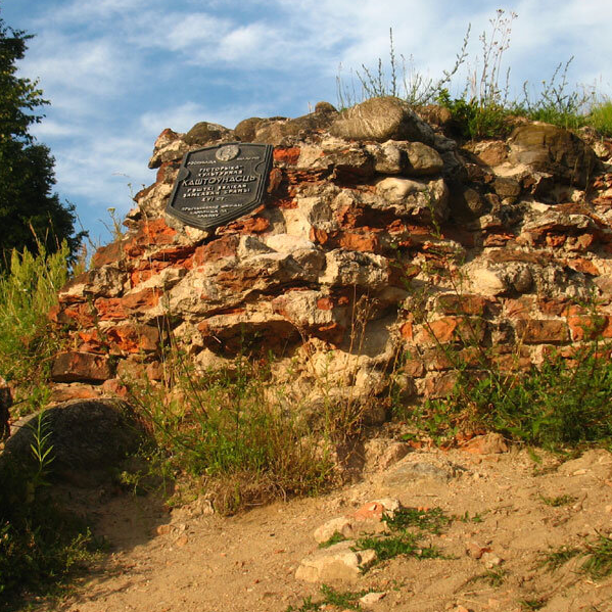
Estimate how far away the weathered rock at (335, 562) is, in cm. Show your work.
Opposite edges: (301, 561), (374, 561)
Physical size ≈ 31.6 cm
Size in the image = 374 - 301 = 73 px
Focal length ≈ 780 px
Distance from the camera = focal length × physical size / size in the image = 780 × 31.6 / 73 = 337.6 cm
